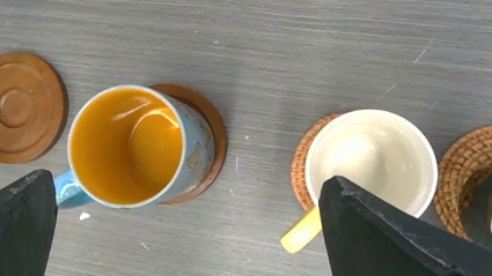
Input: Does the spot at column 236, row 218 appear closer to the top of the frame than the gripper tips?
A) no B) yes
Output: A)
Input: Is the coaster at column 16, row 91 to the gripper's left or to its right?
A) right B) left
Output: B)
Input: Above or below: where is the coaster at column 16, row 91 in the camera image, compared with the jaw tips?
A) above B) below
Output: A)
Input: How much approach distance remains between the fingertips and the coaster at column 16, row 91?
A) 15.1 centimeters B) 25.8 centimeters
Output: B)
